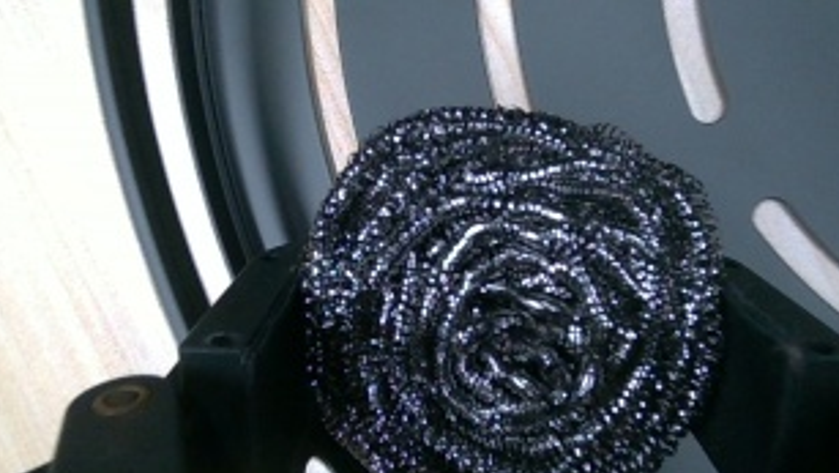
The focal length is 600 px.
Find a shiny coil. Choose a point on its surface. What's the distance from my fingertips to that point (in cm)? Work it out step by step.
Where the fingertips would meet: pixel (477, 272), depth ≈ 11.2 cm
Shiny coil: pixel (515, 263), depth ≈ 6.4 cm
Ahead = object depth - fingertip depth = 6.4 - 11.2 = -4.8 cm
Right of the fingertips ≈ 0.0 cm
Down from the fingertips ≈ -0.4 cm
Straight-line distance = √(ahead² + right² + down²) = √((-4.8)² + 0.0² + (-0.4)²) = 4.8 cm
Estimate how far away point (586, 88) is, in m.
0.133
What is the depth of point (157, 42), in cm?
14.2
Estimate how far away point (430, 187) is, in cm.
7.0
